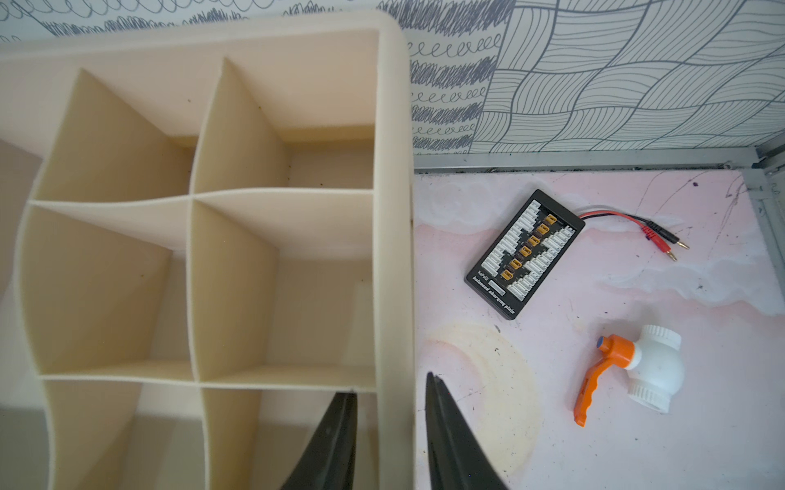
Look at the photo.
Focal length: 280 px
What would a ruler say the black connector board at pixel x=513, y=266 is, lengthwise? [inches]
Approximately 5.6 in.
